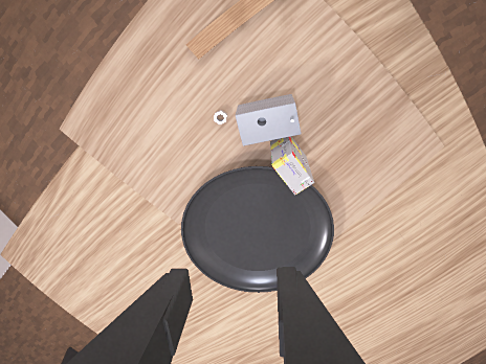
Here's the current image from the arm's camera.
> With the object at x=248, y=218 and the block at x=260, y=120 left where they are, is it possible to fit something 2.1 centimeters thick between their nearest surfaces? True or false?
true
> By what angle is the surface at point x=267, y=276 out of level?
approximately 19°
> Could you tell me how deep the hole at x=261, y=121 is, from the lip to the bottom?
approximately 1.4 centimeters
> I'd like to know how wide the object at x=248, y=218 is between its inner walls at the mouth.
approximately 22.8 centimeters
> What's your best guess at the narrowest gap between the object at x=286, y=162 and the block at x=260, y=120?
approximately 0.8 centimeters
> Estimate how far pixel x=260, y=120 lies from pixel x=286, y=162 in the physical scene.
approximately 6.6 centimeters
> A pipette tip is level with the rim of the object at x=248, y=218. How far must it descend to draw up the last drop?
approximately 1.7 centimeters
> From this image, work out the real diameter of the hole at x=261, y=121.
approximately 1.1 centimeters
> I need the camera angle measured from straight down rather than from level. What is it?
approximately 26°
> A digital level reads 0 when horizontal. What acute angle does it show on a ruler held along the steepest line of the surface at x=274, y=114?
approximately 0°
